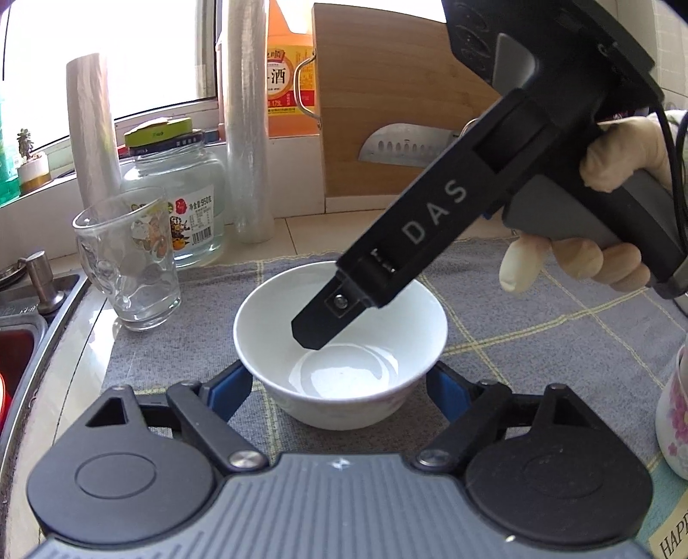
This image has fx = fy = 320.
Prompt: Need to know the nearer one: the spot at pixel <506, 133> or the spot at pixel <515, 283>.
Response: the spot at pixel <506, 133>

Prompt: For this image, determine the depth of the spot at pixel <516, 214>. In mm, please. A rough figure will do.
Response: around 105 mm

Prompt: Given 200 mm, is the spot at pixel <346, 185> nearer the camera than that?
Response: no

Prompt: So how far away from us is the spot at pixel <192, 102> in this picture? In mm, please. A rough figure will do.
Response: around 404 mm

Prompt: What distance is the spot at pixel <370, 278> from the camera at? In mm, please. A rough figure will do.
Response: around 87 mm

